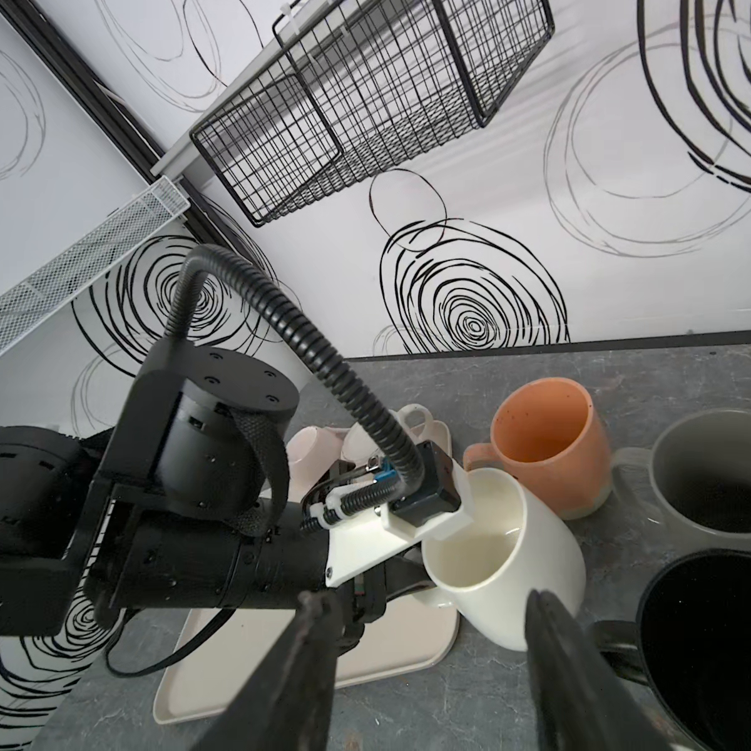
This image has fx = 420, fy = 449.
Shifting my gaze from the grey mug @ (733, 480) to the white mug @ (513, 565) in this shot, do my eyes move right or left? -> Left.
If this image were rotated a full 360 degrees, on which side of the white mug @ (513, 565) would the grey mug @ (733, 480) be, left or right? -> Right.
